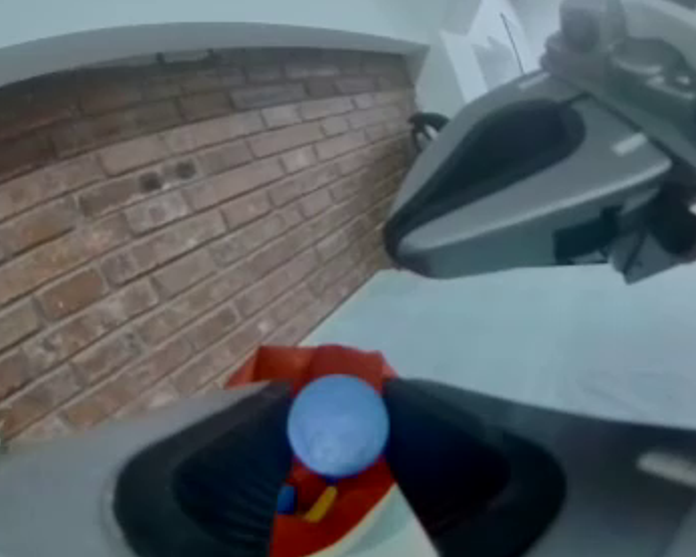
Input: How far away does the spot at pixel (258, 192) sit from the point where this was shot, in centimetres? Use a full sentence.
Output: The range from the camera to the spot at pixel (258, 192) is 62.0 cm.
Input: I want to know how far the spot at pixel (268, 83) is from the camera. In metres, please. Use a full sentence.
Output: The spot at pixel (268, 83) lies at roughly 0.621 m from the camera.
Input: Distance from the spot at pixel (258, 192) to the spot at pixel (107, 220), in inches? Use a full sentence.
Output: The real-world distance between the spot at pixel (107, 220) and the spot at pixel (258, 192) is approximately 12.2 in.
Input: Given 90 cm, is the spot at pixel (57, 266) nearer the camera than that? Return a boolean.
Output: true
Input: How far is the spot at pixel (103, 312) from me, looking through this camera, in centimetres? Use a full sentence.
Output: Looking through the camera, the spot at pixel (103, 312) is about 41.0 cm away.
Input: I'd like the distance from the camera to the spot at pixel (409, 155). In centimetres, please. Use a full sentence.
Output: From where the picture was taken, the spot at pixel (409, 155) is about 107.3 cm away.
